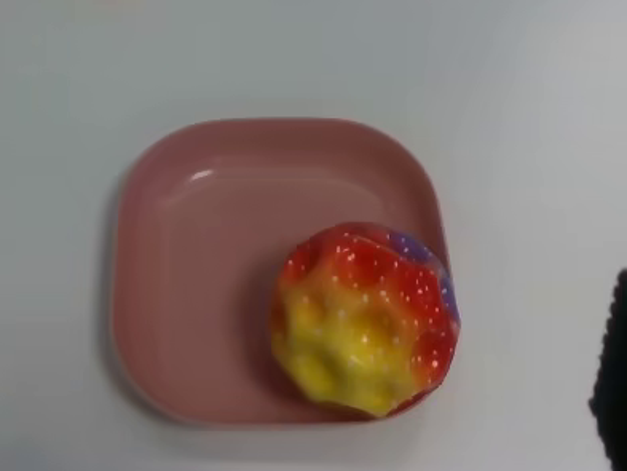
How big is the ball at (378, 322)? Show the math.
True span ≈ 6.3 cm
Endpoints: (274, 301), (457, 338)
Span in pixels = sqrt((457 - 274)^2 + (338 - 301)^2) = 187 px
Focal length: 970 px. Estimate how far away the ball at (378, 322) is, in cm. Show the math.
Distance = focal length * true span / span in pixels = 970 * 6.3 / 187 = 32.7 cm
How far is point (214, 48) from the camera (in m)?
0.465
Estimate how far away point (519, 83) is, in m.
0.454
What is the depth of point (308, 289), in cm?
33.4
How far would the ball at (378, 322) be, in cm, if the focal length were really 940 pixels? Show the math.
Distance = focal length * true span / span in pixels = 940 * 6.3 / 187 = 31.7 cm
